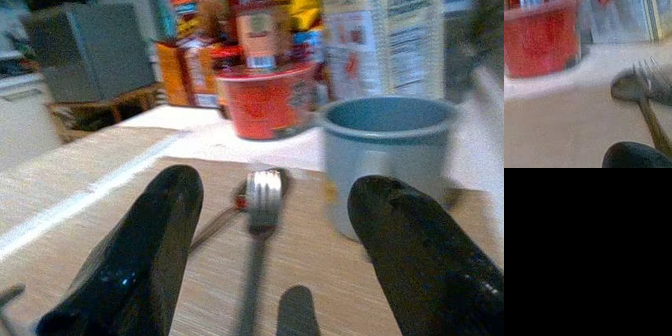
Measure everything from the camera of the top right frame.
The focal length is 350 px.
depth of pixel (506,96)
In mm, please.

366

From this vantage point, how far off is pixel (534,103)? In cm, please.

32.9

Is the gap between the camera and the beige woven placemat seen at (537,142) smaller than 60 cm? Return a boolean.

True

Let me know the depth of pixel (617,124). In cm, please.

25.2

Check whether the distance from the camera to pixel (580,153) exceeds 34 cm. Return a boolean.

False

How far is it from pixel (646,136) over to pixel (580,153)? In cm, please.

4.4

